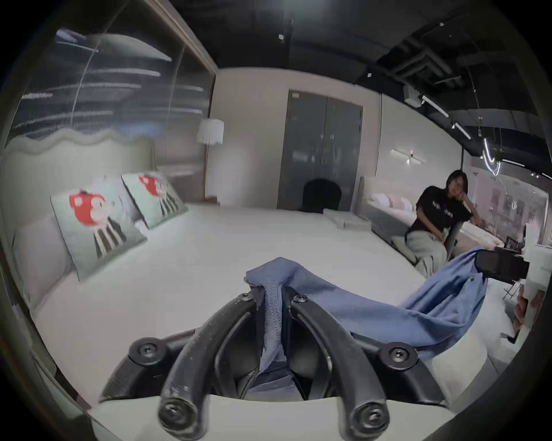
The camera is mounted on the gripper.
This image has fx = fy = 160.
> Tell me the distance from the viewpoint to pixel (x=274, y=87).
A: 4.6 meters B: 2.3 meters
B
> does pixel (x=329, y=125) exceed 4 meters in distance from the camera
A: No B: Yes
A
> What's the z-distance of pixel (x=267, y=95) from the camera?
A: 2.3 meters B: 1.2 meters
A
